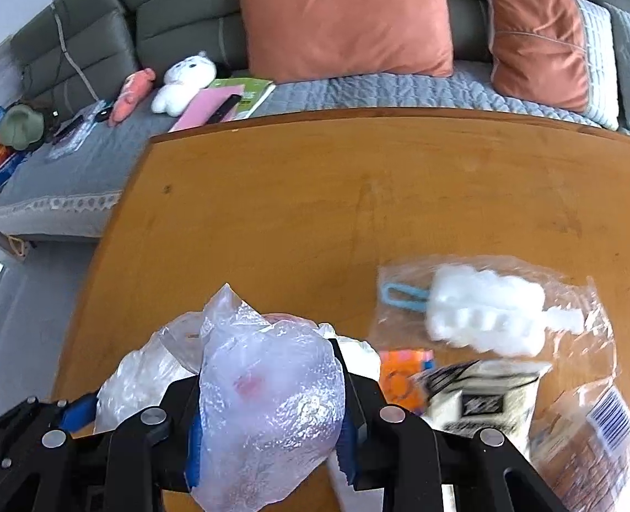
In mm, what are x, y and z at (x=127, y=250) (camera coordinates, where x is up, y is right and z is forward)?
(7, -186, 302)

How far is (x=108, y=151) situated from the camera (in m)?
0.86

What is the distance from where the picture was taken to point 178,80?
0.83m

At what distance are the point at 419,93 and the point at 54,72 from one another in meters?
1.43

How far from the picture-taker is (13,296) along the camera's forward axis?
4.148 ft

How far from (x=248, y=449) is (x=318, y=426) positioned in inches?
0.75

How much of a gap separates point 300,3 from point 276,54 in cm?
15.8

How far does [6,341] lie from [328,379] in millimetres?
1909

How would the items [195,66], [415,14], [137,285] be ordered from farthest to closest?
[195,66]
[415,14]
[137,285]

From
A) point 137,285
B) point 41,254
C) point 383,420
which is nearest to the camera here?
point 383,420

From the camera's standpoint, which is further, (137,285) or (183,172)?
(183,172)

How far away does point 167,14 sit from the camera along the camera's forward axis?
0.83 m

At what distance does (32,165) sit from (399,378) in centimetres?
152.6

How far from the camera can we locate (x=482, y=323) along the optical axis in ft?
0.60

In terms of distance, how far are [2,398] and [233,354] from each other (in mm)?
1819

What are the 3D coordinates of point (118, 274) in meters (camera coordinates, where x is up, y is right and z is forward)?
(-0.017, -0.190, 0.289)

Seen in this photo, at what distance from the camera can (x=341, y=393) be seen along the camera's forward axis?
0.276ft

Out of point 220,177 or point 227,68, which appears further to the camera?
point 227,68

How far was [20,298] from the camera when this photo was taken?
124.5 cm

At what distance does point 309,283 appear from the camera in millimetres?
250

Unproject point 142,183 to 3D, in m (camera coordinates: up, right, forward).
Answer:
(0.086, -0.196, 0.348)

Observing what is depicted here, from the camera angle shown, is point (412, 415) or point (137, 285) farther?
point (137, 285)

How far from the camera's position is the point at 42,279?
4.127ft
